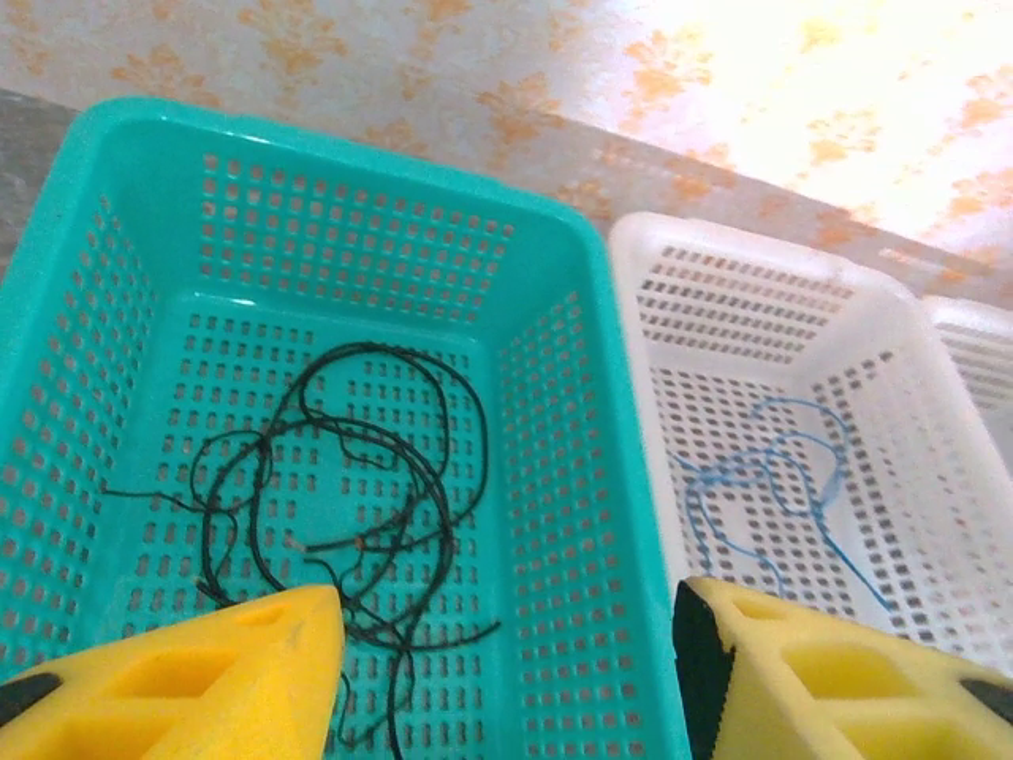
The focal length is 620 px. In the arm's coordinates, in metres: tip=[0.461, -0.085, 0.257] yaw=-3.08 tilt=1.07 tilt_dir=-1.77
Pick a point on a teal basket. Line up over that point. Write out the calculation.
Teal basket: at (317, 154)
Going straight down, the gripper lands at: (293, 715)
Gap right in the picture ≈ -0.041 m (measured in the arm's xy plane; from this camera angle, the point appears right of the landing spot)
Gap up in the picture ≈ 0.239 m
Picture right, in the arm's axes = (cos(yaw), sin(yaw)) = (cos(-3.08), sin(-3.08)) = (-0.998, -0.062)
Picture up, in the arm's axes = (-sin(yaw), cos(yaw)) = (0.062, -0.998)
Move = gap right × picture right + gap up × picture up = -0.041 × (-0.998, -0.062) + 0.239 × (0.062, -0.998) = (0.056, -0.236) m
Target = tip + move = (0.461, -0.085) + (0.056, -0.236) = (0.517, -0.321) m
Distance to move = √(0.056² + (-0.236)²) = 0.243 m
Lined up already (within 0.02 m)? 0.243 ≥ 0.02, so no
